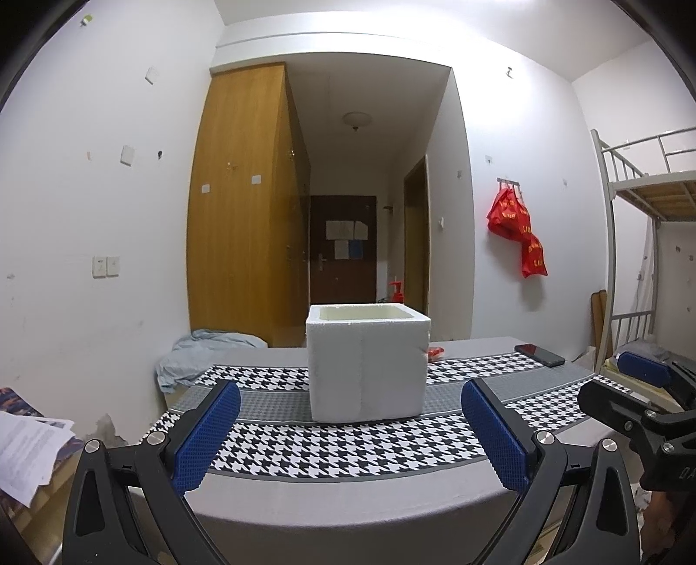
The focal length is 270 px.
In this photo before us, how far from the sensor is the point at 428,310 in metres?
2.395

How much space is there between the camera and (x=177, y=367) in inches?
43.98

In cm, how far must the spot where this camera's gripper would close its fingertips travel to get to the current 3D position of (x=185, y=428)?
8.2

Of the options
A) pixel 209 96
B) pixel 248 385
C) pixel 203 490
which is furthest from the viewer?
pixel 209 96

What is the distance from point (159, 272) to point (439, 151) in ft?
7.299

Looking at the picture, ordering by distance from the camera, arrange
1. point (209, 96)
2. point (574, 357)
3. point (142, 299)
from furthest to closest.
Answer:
point (574, 357)
point (209, 96)
point (142, 299)

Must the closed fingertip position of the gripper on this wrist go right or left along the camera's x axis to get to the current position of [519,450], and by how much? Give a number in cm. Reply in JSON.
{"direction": "right", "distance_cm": 5.2}

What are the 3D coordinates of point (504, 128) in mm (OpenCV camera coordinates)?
(1129, -1268, 1404)

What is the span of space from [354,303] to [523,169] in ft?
10.285

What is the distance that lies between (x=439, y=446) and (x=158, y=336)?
4.813 feet

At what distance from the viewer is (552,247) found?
5.059 feet

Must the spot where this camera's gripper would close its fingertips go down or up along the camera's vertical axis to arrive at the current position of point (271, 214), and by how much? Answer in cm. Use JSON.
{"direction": "up", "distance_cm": 58.8}

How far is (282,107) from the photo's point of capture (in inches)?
60.24

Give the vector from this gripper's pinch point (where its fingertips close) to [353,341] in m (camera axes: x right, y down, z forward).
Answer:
(0.004, 0.018, 0.232)

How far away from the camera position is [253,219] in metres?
1.515

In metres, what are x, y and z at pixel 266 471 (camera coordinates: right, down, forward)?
(-0.100, 0.204, 0.266)

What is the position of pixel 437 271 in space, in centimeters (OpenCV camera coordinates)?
(73.3, -26.0, 214.6)

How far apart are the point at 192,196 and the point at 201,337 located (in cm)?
94.1

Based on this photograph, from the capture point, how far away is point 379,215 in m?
4.023

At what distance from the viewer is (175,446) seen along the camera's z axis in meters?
0.061

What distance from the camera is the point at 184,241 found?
147.2 centimetres

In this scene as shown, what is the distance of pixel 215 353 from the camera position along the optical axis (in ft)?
4.336

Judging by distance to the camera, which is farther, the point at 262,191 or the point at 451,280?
the point at 451,280

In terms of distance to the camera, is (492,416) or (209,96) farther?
(209,96)

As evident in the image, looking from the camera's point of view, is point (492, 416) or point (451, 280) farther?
point (451, 280)

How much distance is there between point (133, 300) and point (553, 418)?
60.82 inches

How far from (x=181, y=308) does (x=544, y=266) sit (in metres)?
2.425
